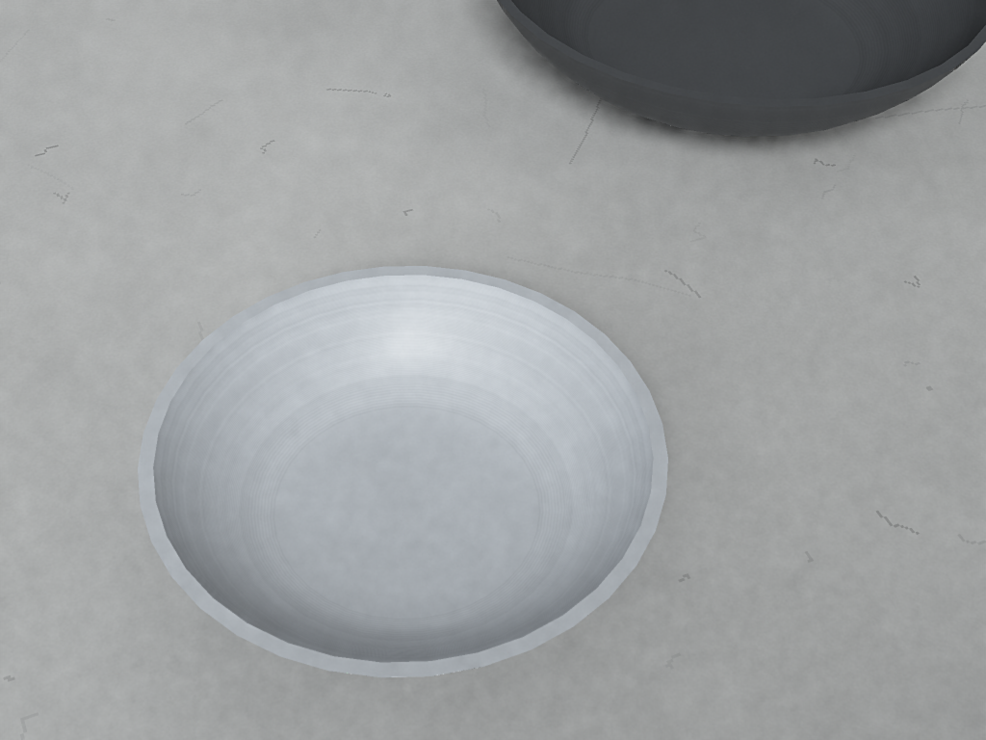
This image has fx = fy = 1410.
- Checking: how far is the surface at (128, 436) from my camera right now?
Options: 31.4cm | 14.1cm | 46.9cm | 21.0cm
- 31.4cm
- What's the depth of the surface at (536, 127) in this frame?
Options: 135.6cm | 73.0cm | 21.1cm | 39.3cm
- 39.3cm
- Distance of the bowl at (402, 471) from the lens?
Options: 49.0cm | 78.9cm | 30.4cm
- 30.4cm
- How far back from the lens is the surface at (973, 174)?
Options: 107.4cm | 64.2cm | 38.3cm
- 38.3cm
- What's the depth of the surface at (637, 481) in this frame?
Options: 56.2cm | 28.4cm
- 28.4cm
- Please compare the surface at (403, 349) and the surface at (681, 77) and say which is nearer to the camera.
Options: the surface at (403, 349) | the surface at (681, 77)
- the surface at (403, 349)
- For this image, determine the depth of the surface at (159, 212).
Options: 18.0cm | 36.5cm
- 36.5cm
